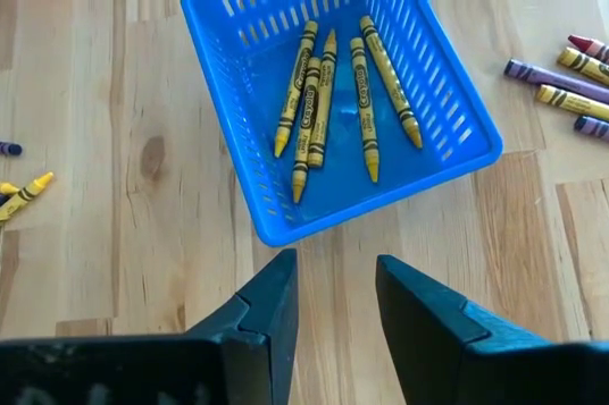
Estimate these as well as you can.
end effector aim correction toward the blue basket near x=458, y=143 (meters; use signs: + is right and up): (0.063, 0.020)
